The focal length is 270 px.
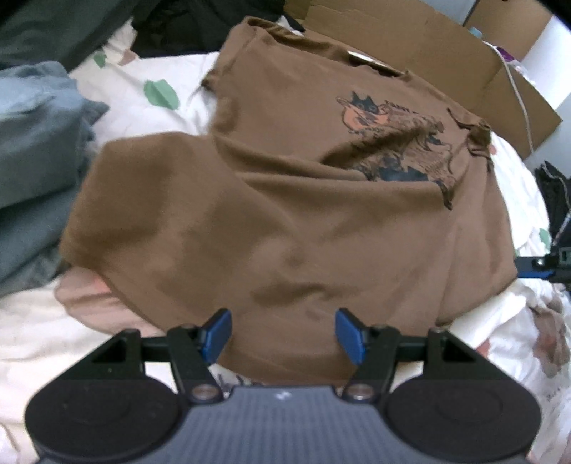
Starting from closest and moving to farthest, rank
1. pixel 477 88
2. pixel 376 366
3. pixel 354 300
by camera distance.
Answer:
pixel 376 366 → pixel 354 300 → pixel 477 88

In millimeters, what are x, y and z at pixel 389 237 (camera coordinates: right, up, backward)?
(92, 10, -224)

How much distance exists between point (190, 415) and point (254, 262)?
0.426 ft

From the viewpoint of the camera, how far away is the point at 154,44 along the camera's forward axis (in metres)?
0.28

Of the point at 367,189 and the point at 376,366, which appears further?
the point at 367,189

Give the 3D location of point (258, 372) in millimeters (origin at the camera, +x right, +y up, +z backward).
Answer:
(-17, -77, -153)

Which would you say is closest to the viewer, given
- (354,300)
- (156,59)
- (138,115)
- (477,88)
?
(354,300)

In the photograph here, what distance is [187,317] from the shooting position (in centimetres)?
15.8

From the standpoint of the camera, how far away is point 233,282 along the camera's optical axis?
16.9 cm

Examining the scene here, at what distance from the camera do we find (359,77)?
35.5cm

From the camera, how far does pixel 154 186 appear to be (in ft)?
0.52

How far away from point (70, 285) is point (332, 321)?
19.3cm

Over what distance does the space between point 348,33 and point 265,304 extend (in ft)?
2.25

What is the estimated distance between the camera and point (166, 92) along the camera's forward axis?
23.6 cm

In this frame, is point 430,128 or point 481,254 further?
point 430,128

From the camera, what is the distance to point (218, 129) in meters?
0.23

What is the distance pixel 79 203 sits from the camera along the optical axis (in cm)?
13.2

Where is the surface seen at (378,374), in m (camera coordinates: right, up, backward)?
(0.026, -0.035, -0.065)

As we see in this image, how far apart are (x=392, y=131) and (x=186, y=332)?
0.996 feet

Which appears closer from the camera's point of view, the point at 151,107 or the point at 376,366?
the point at 376,366

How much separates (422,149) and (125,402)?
38.6 cm

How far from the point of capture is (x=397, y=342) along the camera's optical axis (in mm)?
85

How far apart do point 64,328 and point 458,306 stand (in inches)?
12.65
